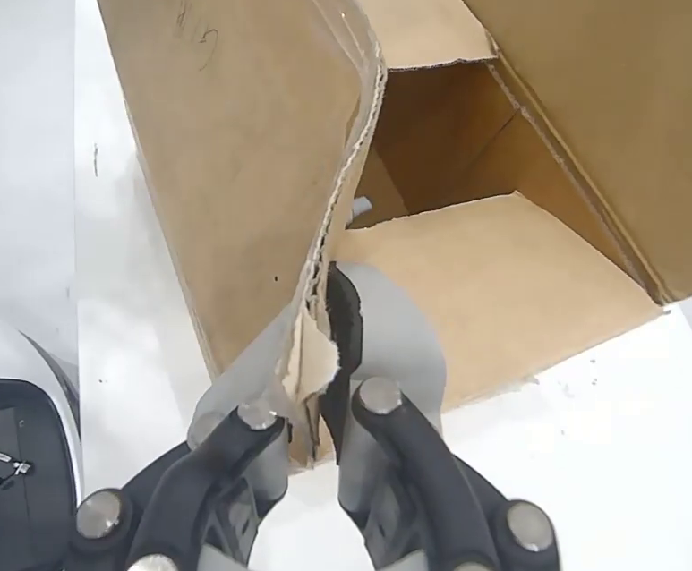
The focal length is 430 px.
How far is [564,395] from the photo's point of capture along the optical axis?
0.40 meters

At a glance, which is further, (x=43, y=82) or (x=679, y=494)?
(x=43, y=82)

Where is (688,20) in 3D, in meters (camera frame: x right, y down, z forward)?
(0.180, -0.140, 0.224)

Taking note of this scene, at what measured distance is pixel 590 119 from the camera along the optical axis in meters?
0.27

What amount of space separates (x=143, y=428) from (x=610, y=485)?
391 mm

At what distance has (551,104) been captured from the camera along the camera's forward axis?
0.28m

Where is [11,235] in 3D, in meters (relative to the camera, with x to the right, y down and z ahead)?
(-0.742, -0.109, 0.893)

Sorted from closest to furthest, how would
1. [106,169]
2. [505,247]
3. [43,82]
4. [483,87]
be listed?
[505,247] → [483,87] → [106,169] → [43,82]

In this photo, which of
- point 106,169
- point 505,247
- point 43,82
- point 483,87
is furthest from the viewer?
point 43,82

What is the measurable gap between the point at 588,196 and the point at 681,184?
0.05 metres

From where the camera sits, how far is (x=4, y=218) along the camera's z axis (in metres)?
0.90

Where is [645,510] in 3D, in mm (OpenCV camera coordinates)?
(263, 198, 369)

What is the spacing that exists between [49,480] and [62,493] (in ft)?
0.09

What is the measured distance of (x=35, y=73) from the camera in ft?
3.51

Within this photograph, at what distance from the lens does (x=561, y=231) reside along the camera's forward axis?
280 mm

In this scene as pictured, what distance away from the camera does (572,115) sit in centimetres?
27.2

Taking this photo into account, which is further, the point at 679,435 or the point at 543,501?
the point at 679,435

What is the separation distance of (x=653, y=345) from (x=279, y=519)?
0.41 metres

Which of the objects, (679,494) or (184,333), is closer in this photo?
(184,333)

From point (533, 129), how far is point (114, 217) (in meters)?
0.33

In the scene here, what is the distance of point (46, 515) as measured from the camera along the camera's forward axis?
538 mm

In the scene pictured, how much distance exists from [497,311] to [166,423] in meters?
0.24

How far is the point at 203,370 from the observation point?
32.2 cm
